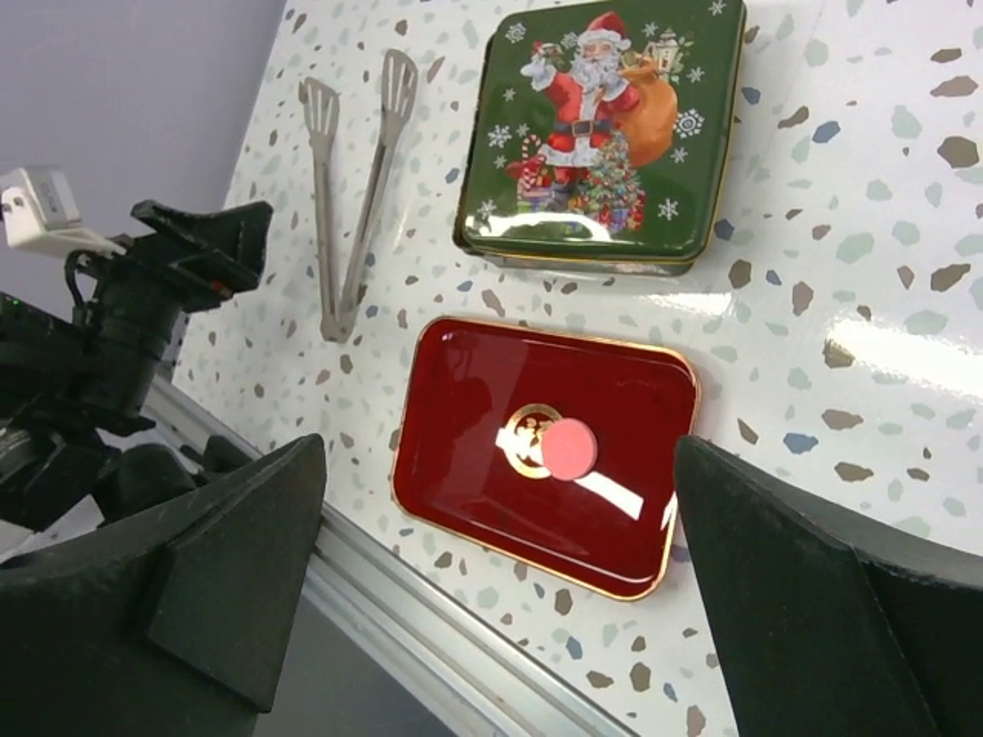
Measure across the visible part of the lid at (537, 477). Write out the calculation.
Physical span ≈ 16.9 cm
Edges: (522, 558), (564, 334)
Span in pixels = √((564 - 522)² + (558 - 334)²) = 228 px
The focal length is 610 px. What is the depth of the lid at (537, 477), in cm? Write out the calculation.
Depth = focal length · physical span / span in pixels = 610 · 16.9 / 228 = 45.2 cm
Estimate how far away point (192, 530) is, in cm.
8.8
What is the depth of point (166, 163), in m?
0.708
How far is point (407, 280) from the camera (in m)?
0.548
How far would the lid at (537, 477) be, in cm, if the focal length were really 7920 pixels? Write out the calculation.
Depth = focal length · physical span / span in pixels = 7920 · 16.9 / 228 = 587.1 cm
